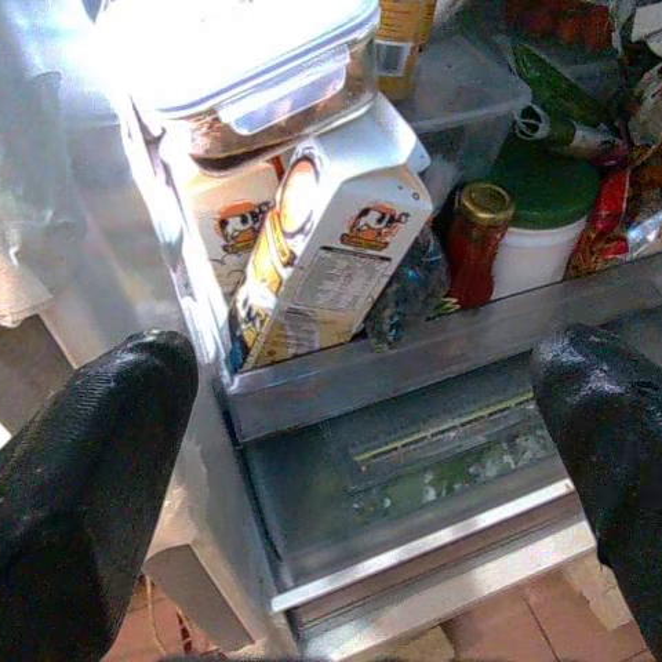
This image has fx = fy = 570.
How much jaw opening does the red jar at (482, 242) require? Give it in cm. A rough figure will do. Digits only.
4
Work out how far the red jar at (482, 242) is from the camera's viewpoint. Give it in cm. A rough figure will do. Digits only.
39
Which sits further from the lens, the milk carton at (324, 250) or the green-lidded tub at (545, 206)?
green-lidded tub
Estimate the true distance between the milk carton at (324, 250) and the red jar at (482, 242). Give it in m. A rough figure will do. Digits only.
0.12
